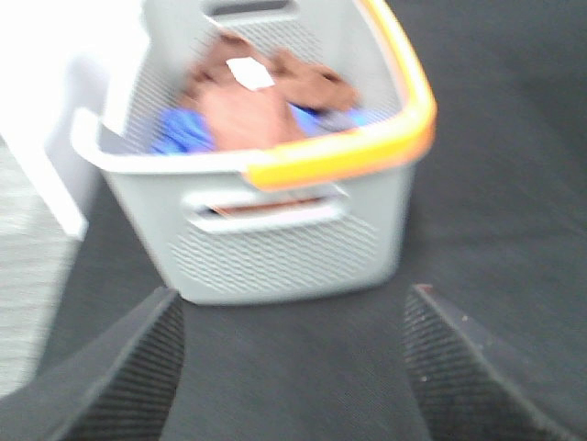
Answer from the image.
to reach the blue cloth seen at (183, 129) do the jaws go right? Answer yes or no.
No
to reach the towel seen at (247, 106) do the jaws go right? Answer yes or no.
No
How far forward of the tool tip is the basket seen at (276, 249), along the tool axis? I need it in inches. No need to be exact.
The basket seen at (276, 249): 9 inches.
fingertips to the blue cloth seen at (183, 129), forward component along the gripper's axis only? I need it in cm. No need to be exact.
41 centimeters from the fingertips.
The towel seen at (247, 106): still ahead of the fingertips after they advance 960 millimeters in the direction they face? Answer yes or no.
No
